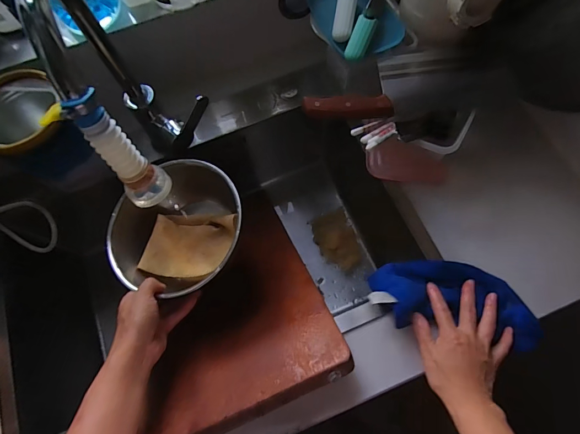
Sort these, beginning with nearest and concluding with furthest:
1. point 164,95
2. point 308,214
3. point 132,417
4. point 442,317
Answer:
point 132,417 → point 442,317 → point 164,95 → point 308,214

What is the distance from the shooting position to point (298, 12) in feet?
1.961

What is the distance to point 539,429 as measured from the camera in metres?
0.742

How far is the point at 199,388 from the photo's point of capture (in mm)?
433

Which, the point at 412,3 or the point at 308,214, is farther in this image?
the point at 308,214

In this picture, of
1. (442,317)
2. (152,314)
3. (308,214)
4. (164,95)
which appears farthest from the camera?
(308,214)

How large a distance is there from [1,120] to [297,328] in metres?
0.531

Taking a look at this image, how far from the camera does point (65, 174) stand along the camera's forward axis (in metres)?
0.558

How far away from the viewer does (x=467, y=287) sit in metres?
0.482

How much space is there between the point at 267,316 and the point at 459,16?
49.0 cm

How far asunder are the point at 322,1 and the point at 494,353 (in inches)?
22.13

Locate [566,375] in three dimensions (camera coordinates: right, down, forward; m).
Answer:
(0.541, 0.310, 0.685)

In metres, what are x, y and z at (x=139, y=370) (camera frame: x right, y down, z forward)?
(-0.161, 0.164, 0.375)

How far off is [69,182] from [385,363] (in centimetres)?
56.2

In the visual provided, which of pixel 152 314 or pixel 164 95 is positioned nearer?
pixel 152 314

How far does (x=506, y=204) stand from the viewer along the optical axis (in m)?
0.548

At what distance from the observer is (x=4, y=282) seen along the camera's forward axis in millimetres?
554

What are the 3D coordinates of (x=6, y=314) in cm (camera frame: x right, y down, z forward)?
(-43.0, 14.8, 53.2)

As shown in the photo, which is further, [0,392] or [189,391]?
[0,392]

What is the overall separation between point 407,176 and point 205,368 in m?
0.415

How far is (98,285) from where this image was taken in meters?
0.728

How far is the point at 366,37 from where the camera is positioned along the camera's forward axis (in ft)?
1.644

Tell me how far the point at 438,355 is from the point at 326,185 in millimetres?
451
